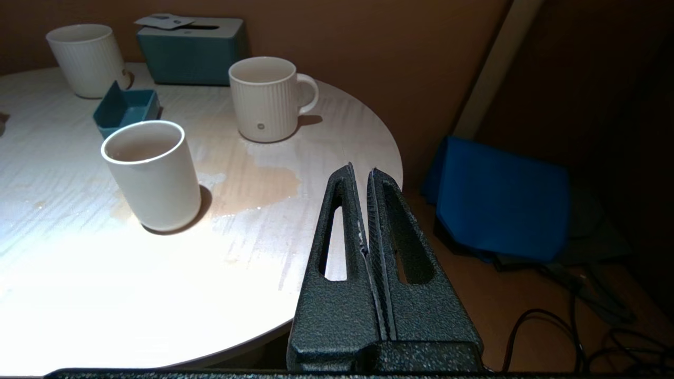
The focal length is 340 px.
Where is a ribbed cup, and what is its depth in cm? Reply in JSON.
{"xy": [269, 98], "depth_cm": 46.3}
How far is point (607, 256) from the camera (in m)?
0.705
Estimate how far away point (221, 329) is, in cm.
29.6
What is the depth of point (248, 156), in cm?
49.1
